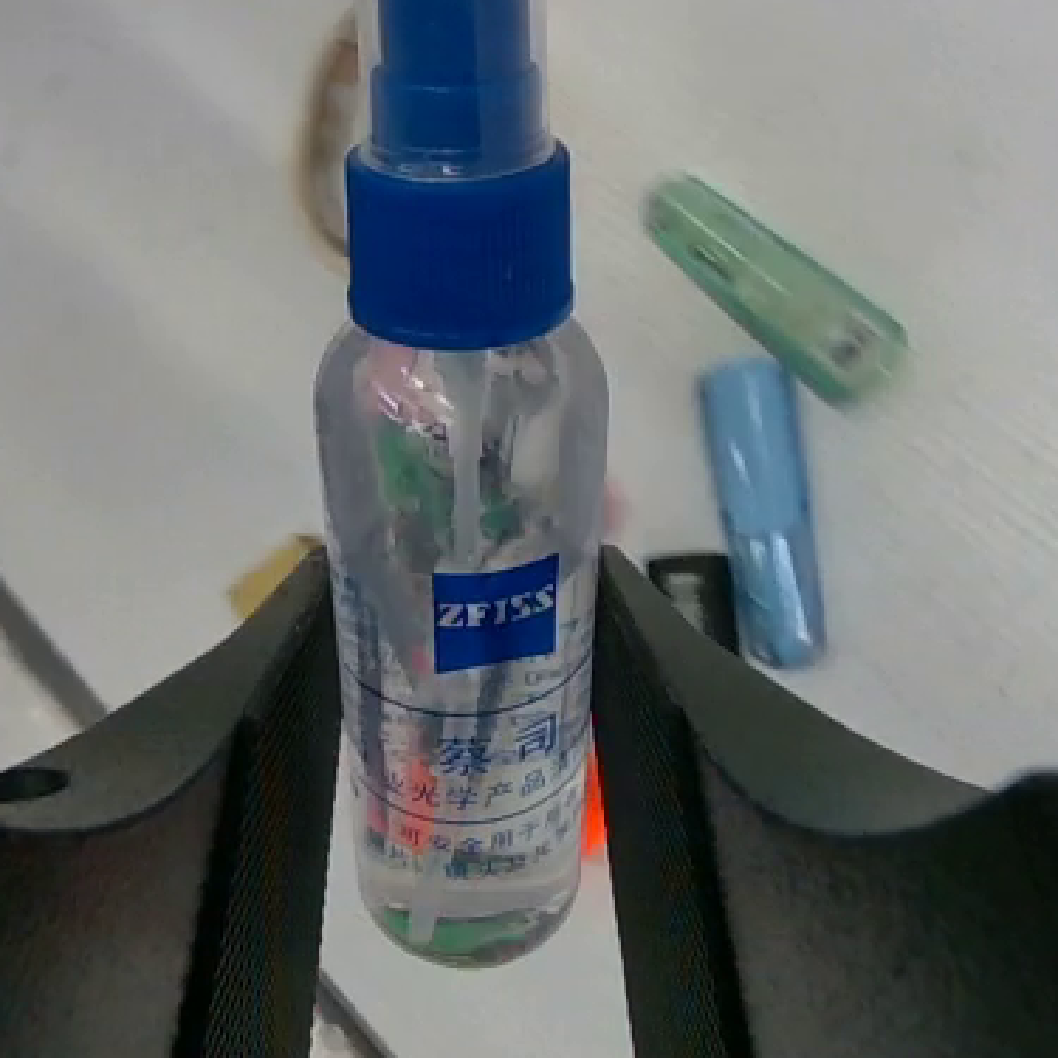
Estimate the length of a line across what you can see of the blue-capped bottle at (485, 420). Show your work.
True span ≈ 3.0 cm
Endpoints: (317, 420), (605, 420)
Apparent span = 605 - 317 = 288 px
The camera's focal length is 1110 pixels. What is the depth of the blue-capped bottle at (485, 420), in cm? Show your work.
Depth = focal length · true span / apparent span = 1110 · 3.0 / 288 = 11.6 cm
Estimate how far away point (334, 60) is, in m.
0.374
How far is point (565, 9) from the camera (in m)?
0.355
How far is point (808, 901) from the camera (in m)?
0.052
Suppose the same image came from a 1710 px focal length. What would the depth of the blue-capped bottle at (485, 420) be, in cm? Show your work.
Depth = focal length · true span / apparent span = 1710 · 3.0 / 288 = 17.8 cm
